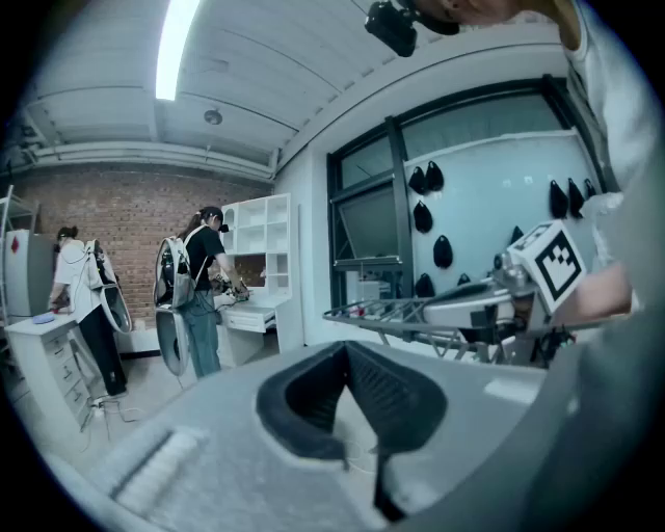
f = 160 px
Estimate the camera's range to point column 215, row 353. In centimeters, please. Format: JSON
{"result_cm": 90.4}

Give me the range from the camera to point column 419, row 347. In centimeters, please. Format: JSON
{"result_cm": 109.8}

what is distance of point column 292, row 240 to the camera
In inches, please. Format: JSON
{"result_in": 66.2}

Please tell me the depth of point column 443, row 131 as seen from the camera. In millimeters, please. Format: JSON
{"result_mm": 1007}

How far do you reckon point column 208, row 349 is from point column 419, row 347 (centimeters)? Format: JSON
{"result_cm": 160.8}

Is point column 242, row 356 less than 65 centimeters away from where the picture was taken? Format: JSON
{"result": false}

